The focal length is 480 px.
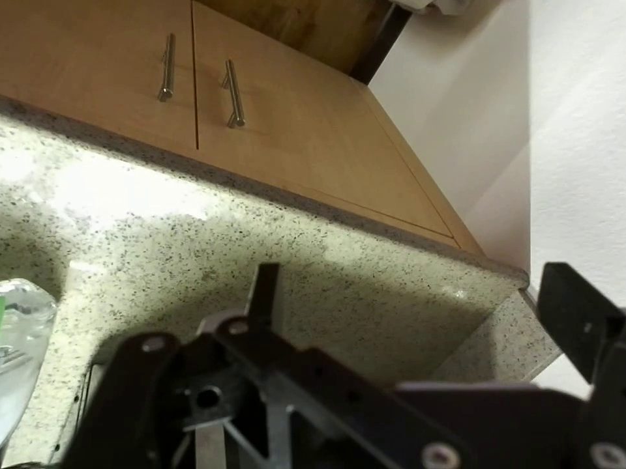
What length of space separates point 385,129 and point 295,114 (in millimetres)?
287

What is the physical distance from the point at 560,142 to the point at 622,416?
2.220ft

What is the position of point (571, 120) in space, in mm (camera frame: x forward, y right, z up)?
(656, 359, 158)

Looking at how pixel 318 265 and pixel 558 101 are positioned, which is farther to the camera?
pixel 558 101

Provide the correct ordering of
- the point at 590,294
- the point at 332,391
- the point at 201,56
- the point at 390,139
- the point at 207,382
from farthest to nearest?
the point at 390,139, the point at 201,56, the point at 590,294, the point at 207,382, the point at 332,391

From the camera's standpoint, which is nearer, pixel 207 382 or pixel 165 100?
pixel 207 382

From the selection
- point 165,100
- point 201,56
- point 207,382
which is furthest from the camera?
point 201,56

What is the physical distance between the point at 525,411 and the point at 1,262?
52.1 cm

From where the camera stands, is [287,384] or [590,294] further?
[590,294]

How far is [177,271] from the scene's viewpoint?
0.527 m

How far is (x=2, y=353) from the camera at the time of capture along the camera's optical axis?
442 mm

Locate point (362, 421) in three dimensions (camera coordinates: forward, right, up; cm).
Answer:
(7.8, 0.8, -3.1)

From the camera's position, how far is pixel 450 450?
0.229ft

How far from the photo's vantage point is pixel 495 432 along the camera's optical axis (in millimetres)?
84

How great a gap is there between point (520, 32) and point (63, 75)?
0.689 meters

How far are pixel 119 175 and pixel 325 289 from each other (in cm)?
27.1

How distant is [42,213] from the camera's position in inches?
17.89

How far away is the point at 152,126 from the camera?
1.795 feet

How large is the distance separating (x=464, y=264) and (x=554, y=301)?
0.482 metres

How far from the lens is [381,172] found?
31.51 inches

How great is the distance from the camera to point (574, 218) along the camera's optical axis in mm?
619

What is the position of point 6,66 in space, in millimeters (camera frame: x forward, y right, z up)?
(496, -311, 172)

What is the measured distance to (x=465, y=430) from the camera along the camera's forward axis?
84mm
